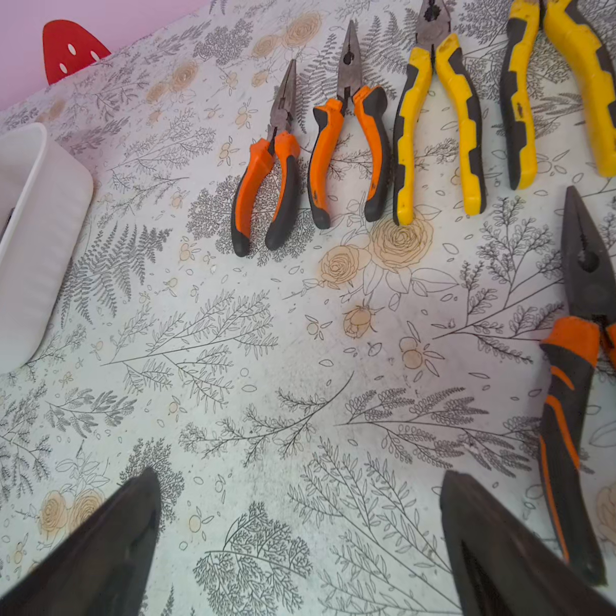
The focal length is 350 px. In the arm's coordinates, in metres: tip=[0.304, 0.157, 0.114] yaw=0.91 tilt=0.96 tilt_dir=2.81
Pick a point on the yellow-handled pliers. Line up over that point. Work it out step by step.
Yellow-handled pliers: pixel (438, 50)
Going straight down, the gripper lands at: (376, 486)
Gap right in the picture ≈ 0.069 m
Gap up in the picture ≈ 0.246 m
Picture right, in the arm's axes = (cos(yaw), sin(yaw)) = (cos(0.91), sin(0.91)) = (0.614, 0.790)
Picture up, in the arm's axes = (-sin(yaw), cos(yaw)) = (-0.790, 0.614)
Move = gap right × picture right + gap up × picture up = 0.069 × (0.614, 0.790) + 0.246 × (-0.790, 0.614) = (-0.152, 0.206) m
Goal = tip + move = (0.304, 0.157) + (-0.152, 0.206) = (0.152, 0.363) m
Distance to move = √((-0.152)² + 0.206²) = 0.256 m
Already lined up (within 0.02 m)? 0.256 ≥ 0.02, so no
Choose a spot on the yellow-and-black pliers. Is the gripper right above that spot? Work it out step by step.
Yellow-and-black pliers: pixel (571, 35)
Going straight down, the gripper lands at: (376, 486)
Gap right in the picture ≈ 0.136 m
Gap up in the picture ≈ 0.218 m
Picture right, in the arm's axes = (cos(yaw), sin(yaw)) = (cos(0.91), sin(0.91)) = (0.614, 0.790)
Picture up, in the arm's axes = (-sin(yaw), cos(yaw)) = (-0.790, 0.614)
Move = gap right × picture right + gap up × picture up = 0.136 × (0.614, 0.790) + 0.218 × (-0.790, 0.614) = (-0.089, 0.241) m
Goal = tip + move = (0.304, 0.157) + (-0.089, 0.241) = (0.215, 0.398) m
Distance to move = √((-0.089)² + 0.241²) = 0.257 m
Lined up (within 0.02 m)? 0.257 ≥ 0.02, so no
